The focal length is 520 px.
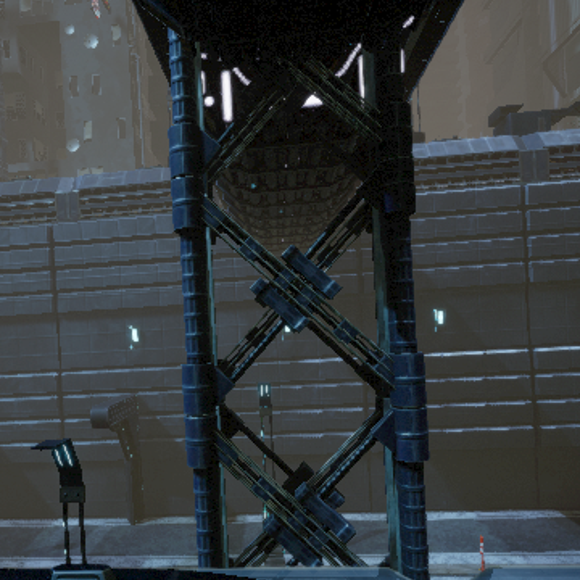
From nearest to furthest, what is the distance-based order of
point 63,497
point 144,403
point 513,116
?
point 63,497 → point 144,403 → point 513,116

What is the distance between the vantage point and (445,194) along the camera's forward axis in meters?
20.4

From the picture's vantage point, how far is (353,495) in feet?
64.1

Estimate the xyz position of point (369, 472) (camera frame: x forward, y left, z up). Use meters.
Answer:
(19.85, -2.95, -7.14)

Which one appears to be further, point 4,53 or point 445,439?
point 4,53

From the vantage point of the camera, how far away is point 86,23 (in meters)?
33.8

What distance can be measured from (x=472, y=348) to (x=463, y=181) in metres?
6.33

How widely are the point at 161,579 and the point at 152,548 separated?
1466 cm

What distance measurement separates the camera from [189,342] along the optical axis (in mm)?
6388

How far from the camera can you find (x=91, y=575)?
11.4 feet

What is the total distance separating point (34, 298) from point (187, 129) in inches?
634

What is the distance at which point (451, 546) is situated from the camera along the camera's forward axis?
53.6ft

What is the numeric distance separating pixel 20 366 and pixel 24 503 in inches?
221

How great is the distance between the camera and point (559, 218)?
2045cm

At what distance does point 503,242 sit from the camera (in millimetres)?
20303

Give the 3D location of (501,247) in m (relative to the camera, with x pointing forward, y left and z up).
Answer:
(20.29, -7.53, 1.40)

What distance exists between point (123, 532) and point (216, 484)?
13927mm

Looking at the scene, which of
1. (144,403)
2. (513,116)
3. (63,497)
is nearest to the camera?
(63,497)

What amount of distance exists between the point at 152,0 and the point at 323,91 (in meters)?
2.23

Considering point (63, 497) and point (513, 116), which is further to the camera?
point (513, 116)

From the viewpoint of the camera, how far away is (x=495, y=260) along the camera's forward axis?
20283mm

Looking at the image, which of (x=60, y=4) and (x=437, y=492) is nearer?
(x=437, y=492)

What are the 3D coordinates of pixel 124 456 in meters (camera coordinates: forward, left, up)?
(18.93, 6.50, -6.56)
